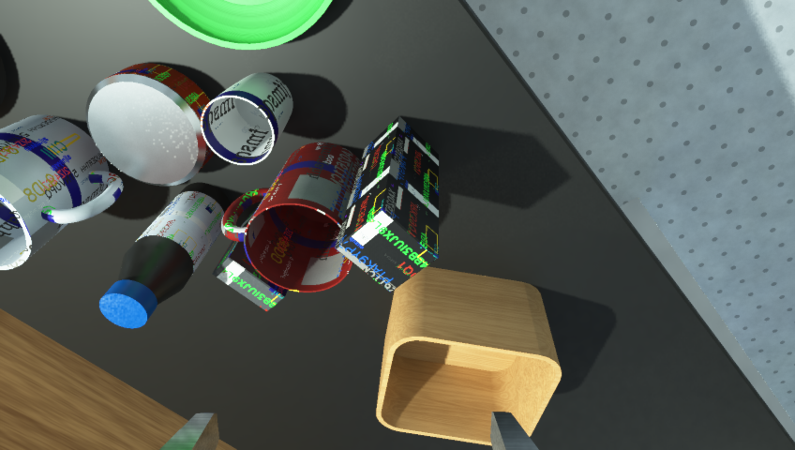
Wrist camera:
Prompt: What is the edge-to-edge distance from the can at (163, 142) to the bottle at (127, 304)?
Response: about 0.014 m

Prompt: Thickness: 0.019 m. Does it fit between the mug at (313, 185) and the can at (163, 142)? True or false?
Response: true

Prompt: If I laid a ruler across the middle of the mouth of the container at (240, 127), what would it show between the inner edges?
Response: about 0.045 m

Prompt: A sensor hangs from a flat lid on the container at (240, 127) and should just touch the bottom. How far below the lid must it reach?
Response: about 0.052 m

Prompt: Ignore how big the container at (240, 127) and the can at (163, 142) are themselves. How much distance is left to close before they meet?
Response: about 0.015 m

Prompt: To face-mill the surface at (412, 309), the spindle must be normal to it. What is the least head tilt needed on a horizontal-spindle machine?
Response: about 0 degrees

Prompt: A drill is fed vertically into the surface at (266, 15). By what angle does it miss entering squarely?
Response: about 22 degrees

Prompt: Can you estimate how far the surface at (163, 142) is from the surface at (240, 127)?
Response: about 0.054 m

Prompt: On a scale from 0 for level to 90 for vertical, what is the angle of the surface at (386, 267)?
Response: about 0 degrees

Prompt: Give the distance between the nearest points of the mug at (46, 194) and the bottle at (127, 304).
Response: about 0.030 m

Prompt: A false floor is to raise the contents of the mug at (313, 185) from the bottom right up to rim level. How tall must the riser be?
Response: about 0.085 m

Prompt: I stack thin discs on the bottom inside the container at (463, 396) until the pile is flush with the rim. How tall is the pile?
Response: about 0.080 m

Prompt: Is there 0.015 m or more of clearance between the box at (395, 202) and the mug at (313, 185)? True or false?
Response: false

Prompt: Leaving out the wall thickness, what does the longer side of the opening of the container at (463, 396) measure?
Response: about 0.128 m

